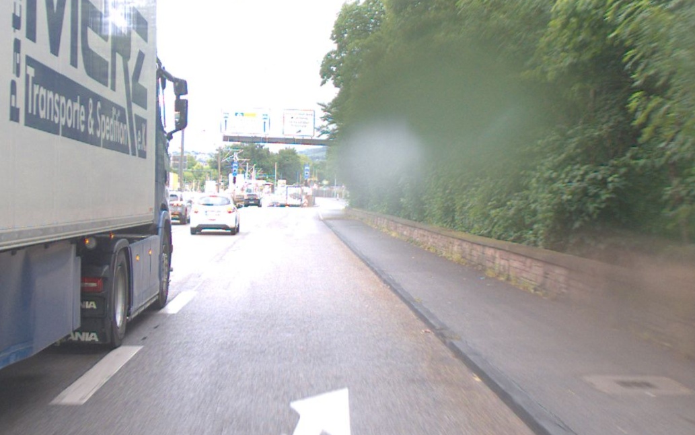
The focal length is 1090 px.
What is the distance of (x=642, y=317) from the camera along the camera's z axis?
11720 millimetres

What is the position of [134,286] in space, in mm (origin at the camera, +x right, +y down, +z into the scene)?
(-2227, 685, 11323)

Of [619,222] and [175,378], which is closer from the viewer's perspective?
[175,378]

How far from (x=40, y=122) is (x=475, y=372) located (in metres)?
4.48

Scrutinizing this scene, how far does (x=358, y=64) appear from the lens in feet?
200

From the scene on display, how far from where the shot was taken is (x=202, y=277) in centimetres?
1958

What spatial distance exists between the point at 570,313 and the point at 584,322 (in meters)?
1.01

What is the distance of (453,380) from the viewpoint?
9.05 metres

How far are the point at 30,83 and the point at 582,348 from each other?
601 centimetres

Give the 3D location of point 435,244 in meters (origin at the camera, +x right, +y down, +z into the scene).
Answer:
(2.30, 0.66, 28.54)

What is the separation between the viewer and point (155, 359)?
10.1 metres

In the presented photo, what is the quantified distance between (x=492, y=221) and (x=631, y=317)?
461 inches

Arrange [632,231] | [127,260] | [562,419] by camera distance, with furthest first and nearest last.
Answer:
[632,231] > [127,260] > [562,419]

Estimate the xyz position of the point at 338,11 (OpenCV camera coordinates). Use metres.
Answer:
(-0.51, -11.29, 62.22)

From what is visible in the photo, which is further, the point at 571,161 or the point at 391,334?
the point at 571,161

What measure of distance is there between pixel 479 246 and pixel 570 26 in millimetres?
6811

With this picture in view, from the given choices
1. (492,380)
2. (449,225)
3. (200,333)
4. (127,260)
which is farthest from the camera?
(449,225)

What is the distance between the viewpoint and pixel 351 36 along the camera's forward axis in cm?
6141

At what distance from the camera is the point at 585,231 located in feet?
58.9

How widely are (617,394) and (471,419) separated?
4.23ft

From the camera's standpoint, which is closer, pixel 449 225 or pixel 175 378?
pixel 175 378

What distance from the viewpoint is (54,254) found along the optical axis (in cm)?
765

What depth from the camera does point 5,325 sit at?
253 inches
